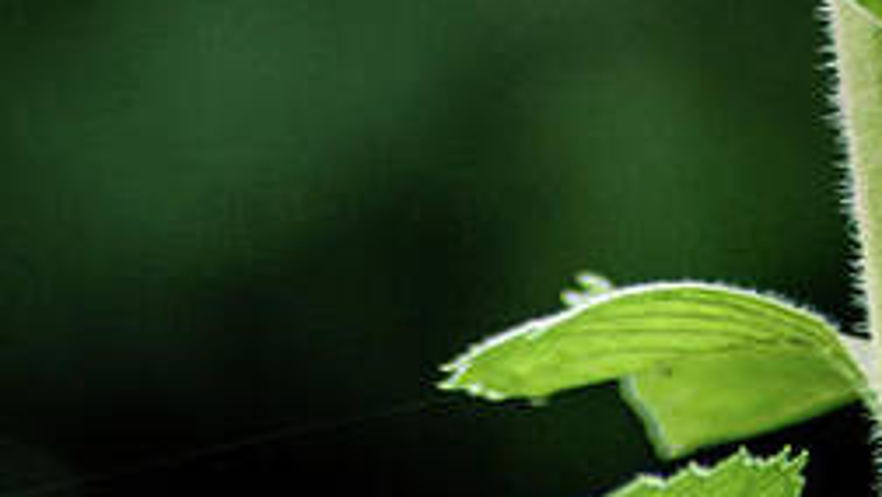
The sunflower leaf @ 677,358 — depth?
0.575 metres
